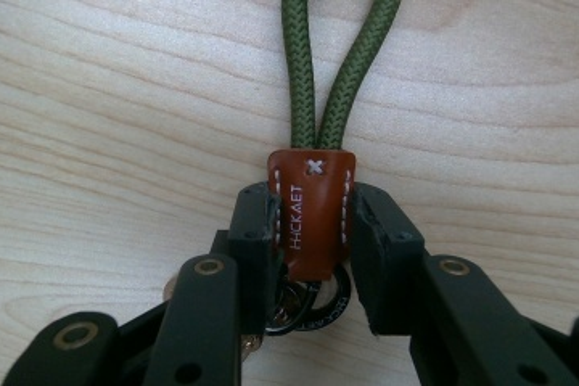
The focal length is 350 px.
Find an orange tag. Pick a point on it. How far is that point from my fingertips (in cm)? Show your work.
Where the fingertips would meet: at (310, 213), depth ≈ 11.2 cm
Orange tag: at (309, 172), depth ≈ 8.1 cm
Ahead = object depth − fingertip depth = 8.1 − 11.2 = -3.1 cm
Right of the fingertips ≈ -0.3 cm
Down from the fingertips ≈ -1.1 cm
Total distance = √(ahead² + right² + down²) = √((-3.1)² + (-0.3)² + (-1.1)²) = 3.3 cm
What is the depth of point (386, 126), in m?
0.107
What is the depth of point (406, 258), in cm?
7.2
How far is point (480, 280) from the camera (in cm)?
6.6
